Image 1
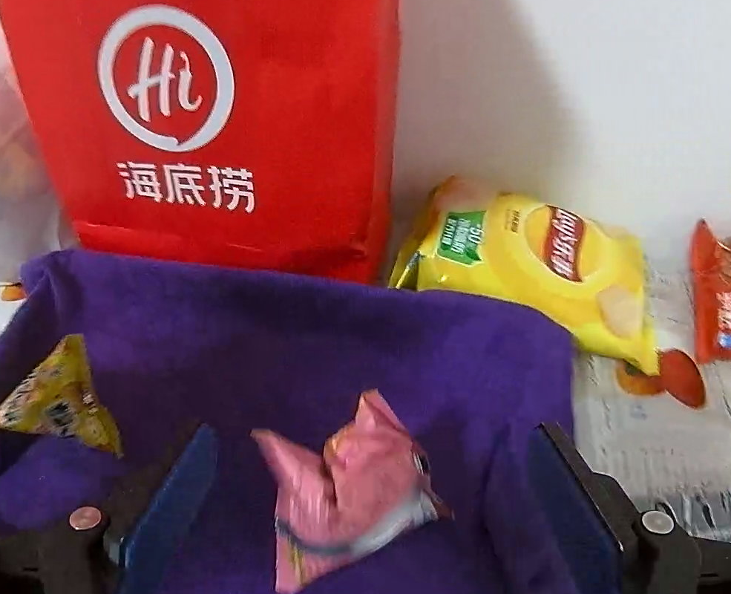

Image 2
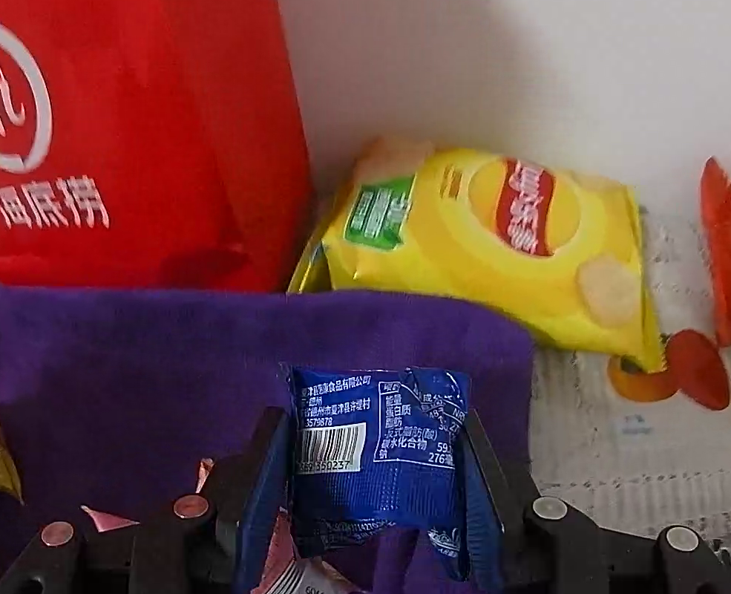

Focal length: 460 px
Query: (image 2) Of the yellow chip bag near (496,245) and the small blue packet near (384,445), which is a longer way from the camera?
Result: Of the yellow chip bag near (496,245) and the small blue packet near (384,445), the one with the larger depth is the yellow chip bag.
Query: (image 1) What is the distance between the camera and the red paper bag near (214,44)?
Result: Judging by eye, the red paper bag near (214,44) is 18.1 cm from the camera.
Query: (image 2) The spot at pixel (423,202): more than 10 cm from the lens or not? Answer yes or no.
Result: yes
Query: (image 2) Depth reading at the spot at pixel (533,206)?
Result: The distance from the camera to the spot at pixel (533,206) is 22.1 cm.
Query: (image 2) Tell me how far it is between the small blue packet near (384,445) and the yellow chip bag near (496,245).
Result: The segment joining the small blue packet near (384,445) and the yellow chip bag near (496,245) has a length of 14.0 cm.
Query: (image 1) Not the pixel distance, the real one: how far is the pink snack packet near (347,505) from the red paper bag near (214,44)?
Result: Straight-line distance, the pink snack packet near (347,505) to the red paper bag near (214,44): 20.7 cm.
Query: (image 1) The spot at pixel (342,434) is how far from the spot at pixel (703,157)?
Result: Going straight from the spot at pixel (703,157) to the spot at pixel (342,434) covers 34.9 cm.
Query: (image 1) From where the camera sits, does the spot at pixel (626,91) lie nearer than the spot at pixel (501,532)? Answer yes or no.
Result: no
